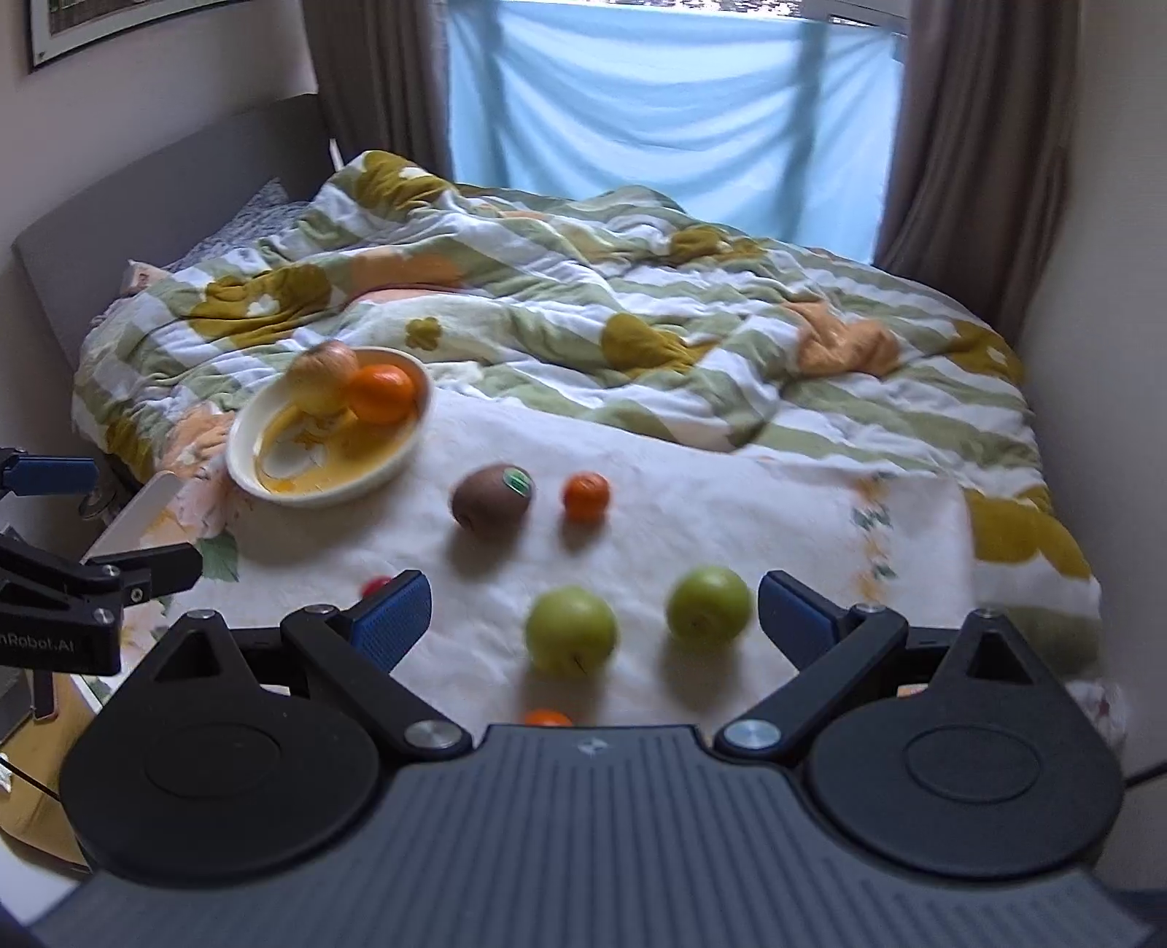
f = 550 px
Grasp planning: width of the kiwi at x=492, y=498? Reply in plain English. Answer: It measures about 1.9 in.
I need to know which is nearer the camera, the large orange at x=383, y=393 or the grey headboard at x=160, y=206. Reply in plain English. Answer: The large orange sits closer.
